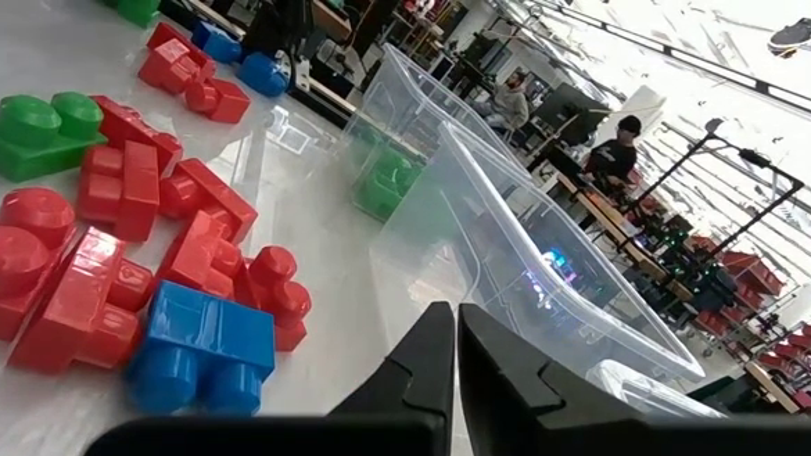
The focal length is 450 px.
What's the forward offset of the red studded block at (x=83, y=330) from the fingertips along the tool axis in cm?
6.2 centimetres
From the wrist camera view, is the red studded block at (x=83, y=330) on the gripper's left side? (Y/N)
Y
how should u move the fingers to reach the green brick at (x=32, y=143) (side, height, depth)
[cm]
Left by 22.4 centimetres, up by 2.3 centimetres, forward by 16.3 centimetres
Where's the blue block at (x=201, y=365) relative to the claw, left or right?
Left
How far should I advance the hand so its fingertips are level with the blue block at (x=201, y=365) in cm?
8.1 centimetres
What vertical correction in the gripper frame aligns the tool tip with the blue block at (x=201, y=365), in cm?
Down by 6.9 centimetres
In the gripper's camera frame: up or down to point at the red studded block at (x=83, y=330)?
Down
